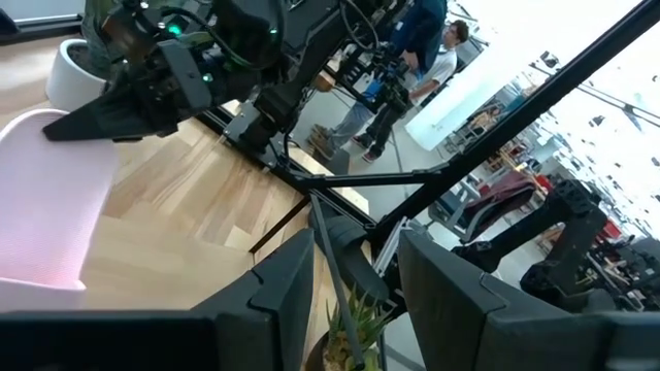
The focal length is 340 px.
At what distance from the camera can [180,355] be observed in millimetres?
35

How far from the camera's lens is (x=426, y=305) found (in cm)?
8.1

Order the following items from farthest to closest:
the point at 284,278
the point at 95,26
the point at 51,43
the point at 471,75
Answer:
the point at 471,75, the point at 51,43, the point at 95,26, the point at 284,278

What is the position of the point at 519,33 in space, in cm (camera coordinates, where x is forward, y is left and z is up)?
(397.7, -224.7, 186.4)

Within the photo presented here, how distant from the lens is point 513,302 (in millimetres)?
60

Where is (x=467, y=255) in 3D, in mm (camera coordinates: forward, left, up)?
(842, -342, -169)

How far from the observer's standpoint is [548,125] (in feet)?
13.669

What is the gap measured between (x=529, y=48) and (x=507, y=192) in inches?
91.35

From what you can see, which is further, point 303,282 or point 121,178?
point 121,178

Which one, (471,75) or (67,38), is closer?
(67,38)

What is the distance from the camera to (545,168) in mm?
4228

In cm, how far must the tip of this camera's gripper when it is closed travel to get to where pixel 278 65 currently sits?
29.4

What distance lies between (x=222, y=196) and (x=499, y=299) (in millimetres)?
559

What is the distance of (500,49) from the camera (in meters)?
4.083

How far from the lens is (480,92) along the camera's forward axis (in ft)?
14.122

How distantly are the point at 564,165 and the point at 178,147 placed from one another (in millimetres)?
4757

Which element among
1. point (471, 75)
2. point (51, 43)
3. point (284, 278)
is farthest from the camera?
point (471, 75)

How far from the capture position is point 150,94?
268 mm

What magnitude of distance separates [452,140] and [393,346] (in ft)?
10.929

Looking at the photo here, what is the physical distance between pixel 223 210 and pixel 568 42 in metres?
4.817

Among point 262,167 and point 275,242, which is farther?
point 262,167

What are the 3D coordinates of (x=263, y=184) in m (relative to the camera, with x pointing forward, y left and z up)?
(0.677, 0.139, 0.007)

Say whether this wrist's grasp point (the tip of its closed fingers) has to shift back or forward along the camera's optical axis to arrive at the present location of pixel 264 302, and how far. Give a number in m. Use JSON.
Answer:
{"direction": "back", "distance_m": 0.048}

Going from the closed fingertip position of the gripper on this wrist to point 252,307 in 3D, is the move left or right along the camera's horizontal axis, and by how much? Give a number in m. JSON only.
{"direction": "left", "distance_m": 0.025}

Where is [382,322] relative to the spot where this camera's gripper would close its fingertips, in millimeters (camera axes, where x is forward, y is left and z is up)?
(365, -61, -172)

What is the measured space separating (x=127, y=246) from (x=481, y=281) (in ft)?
1.242

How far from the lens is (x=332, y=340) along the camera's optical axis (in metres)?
0.423
